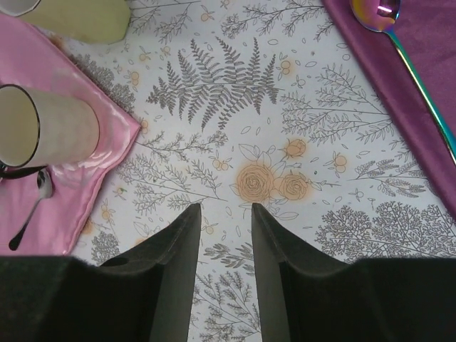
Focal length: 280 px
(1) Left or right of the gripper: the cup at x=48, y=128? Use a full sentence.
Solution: The lateral correction needed for the cup at x=48, y=128 is to the left.
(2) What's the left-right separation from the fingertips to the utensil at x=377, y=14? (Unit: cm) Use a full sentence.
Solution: The arm's lateral step to align the jaws with the utensil at x=377, y=14 is 13.2 cm right.
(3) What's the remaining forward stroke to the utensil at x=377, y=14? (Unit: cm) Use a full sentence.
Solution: The forward distance from the fingertips along the gripper's axis to the utensil at x=377, y=14 is 18.2 cm.
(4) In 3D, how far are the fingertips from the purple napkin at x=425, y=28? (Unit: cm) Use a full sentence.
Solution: The separation between the fingertips and the purple napkin measures 23.8 cm.
